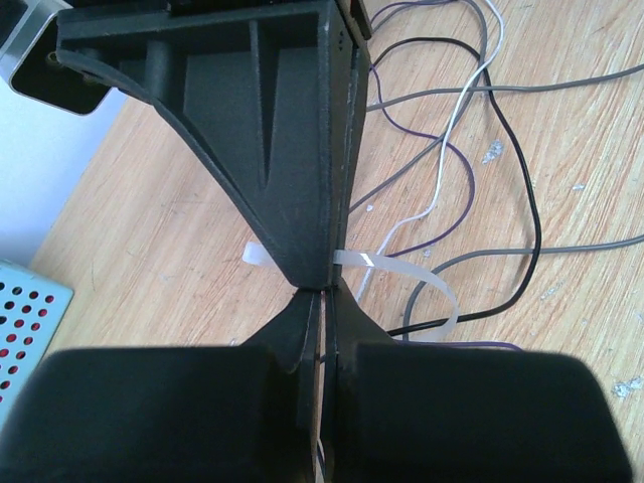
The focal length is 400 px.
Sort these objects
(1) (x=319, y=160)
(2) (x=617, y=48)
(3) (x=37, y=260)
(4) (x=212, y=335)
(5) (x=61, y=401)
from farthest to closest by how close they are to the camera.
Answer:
1. (3) (x=37, y=260)
2. (4) (x=212, y=335)
3. (2) (x=617, y=48)
4. (1) (x=319, y=160)
5. (5) (x=61, y=401)

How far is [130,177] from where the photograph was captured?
0.470 metres

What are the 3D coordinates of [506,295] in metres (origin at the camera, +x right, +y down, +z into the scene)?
(0.097, 0.028, 0.206)

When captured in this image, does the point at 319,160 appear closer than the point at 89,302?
Yes

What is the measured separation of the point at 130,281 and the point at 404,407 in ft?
1.339

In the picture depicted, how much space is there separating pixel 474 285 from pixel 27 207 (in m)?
0.593

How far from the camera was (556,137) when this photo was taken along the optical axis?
0.225 m

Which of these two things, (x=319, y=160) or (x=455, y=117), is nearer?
(x=319, y=160)

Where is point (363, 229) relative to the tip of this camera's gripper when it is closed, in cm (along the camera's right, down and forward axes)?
(3.4, -2.7, 11.9)

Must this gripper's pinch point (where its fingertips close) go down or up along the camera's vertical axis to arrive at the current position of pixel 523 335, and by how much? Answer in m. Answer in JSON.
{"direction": "down", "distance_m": 0.028}

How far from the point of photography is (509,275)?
20.9 centimetres

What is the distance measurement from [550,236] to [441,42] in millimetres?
178

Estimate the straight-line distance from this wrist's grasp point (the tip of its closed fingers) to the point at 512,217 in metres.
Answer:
0.137

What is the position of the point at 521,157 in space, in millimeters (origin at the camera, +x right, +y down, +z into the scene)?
(117, -50, 230)

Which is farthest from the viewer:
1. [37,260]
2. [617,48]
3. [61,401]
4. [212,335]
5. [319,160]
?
[37,260]

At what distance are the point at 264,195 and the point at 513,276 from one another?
14.9 cm

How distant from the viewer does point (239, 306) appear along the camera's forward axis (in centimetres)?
30.0

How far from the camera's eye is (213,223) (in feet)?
1.164

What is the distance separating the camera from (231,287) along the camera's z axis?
1.024 ft

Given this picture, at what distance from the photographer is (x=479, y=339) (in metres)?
0.205

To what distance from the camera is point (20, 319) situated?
0.391 m

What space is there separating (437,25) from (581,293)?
0.755 feet

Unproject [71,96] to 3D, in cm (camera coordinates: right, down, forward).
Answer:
(-11.8, -6.9, 18.3)

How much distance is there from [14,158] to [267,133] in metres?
0.562

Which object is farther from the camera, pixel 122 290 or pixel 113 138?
pixel 113 138

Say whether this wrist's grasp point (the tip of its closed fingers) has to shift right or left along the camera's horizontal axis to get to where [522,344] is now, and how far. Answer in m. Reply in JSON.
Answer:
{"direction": "right", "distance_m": 0.105}

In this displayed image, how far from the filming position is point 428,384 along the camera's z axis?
0.032 m
